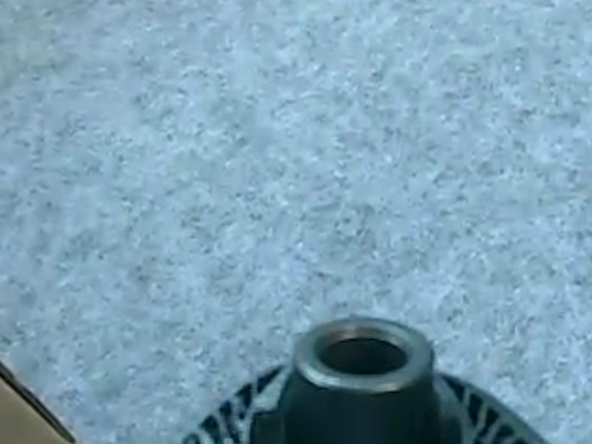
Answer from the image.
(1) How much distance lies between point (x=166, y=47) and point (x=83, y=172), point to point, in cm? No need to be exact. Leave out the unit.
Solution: 6
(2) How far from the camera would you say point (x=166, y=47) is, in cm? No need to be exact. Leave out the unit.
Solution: 29
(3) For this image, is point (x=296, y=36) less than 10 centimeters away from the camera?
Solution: no
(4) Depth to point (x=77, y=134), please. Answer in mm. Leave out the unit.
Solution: 273
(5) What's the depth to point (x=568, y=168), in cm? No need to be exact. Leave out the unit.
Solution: 23
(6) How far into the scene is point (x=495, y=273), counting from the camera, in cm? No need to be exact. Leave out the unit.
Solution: 22
